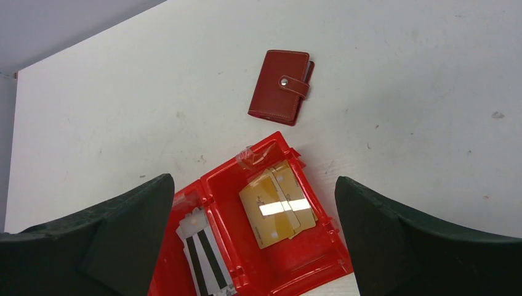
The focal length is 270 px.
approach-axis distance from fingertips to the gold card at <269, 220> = 77 mm.
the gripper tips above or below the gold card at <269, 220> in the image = Above.
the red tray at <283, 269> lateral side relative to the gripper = Right.
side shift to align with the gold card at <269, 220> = Right: 17 mm.
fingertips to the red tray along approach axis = 21 mm.
